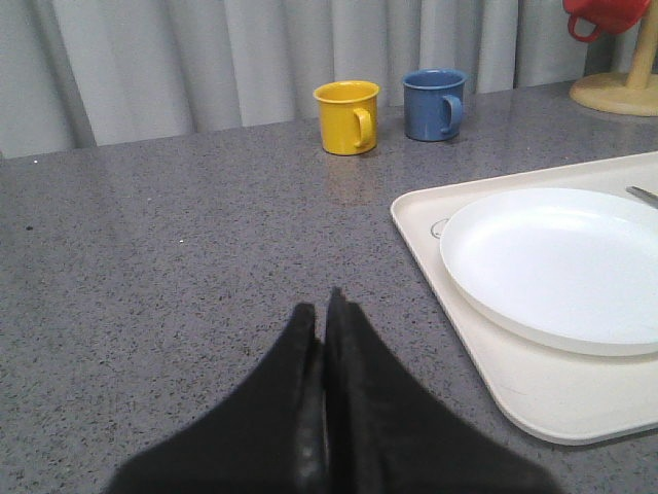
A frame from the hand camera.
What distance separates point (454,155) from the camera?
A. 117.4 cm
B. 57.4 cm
B
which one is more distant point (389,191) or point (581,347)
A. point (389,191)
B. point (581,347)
A
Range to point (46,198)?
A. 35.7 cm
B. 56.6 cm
B
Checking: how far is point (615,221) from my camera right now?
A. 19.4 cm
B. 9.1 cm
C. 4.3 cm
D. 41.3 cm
D
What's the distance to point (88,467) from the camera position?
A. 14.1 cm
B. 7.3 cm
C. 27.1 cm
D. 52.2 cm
C
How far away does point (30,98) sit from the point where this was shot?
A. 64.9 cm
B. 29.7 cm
A
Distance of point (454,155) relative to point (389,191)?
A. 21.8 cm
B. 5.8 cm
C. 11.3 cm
C
